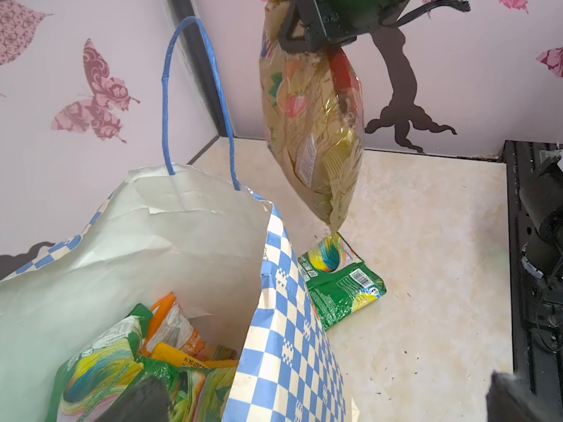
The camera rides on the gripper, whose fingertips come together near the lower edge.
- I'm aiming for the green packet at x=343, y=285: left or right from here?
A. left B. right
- B. right
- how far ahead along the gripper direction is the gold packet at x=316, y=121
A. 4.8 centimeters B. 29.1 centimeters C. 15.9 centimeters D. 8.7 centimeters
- B. 29.1 centimeters
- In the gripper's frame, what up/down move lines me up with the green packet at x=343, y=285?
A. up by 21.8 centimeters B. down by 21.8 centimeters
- B. down by 21.8 centimeters
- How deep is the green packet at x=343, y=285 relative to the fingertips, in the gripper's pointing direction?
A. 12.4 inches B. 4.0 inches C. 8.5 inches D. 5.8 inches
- A. 12.4 inches
